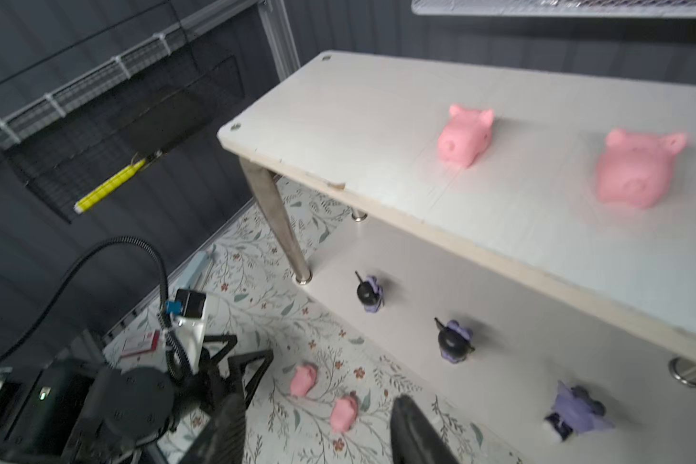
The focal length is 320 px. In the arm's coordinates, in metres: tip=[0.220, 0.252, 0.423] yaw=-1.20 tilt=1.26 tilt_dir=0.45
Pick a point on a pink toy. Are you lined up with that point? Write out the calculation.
Pink toy: at (636, 160)
Where the gripper would land if lowered vertically: (351, 460)
Error right in the picture ≈ 0.167 m
Error up in the picture ≈ 0.110 m
Picture right, in the arm's axes = (cos(yaw), sin(yaw)) = (cos(-1.20), sin(-1.20)) = (0.362, -0.932)
Picture up, in the arm's axes = (-sin(yaw), cos(yaw)) = (0.932, 0.362)
Move = error right × picture right + error up × picture up = 0.167 × (0.362, -0.932) + 0.110 × (0.932, 0.362) = (0.163, -0.116) m
Target = tip + move = (0.220, 0.252) + (0.163, -0.116) = (0.383, 0.136) m
Length of the move = √(0.163² + (-0.116)²) = 0.200 m
Lined up (within 0.02 m)? 0.200 ≥ 0.02, so no
